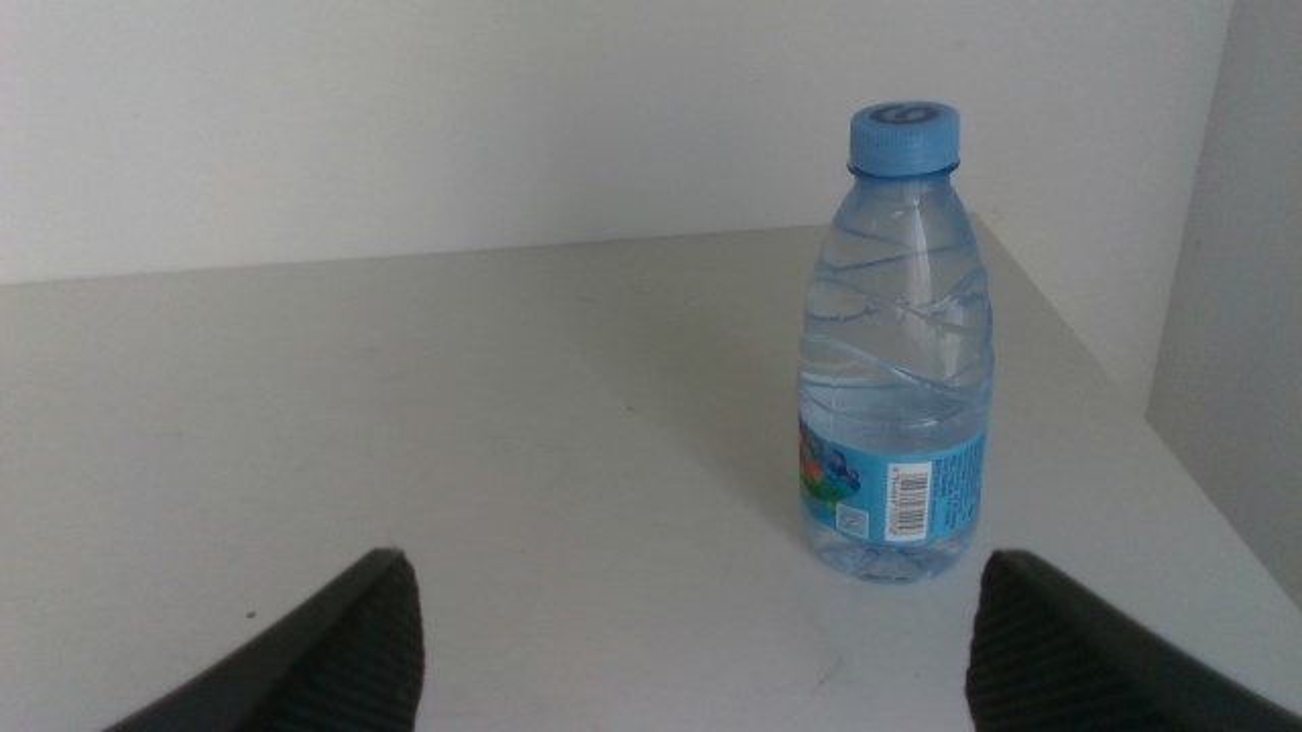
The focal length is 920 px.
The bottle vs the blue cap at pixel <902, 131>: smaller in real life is the blue cap.
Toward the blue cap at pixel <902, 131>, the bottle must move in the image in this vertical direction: up.
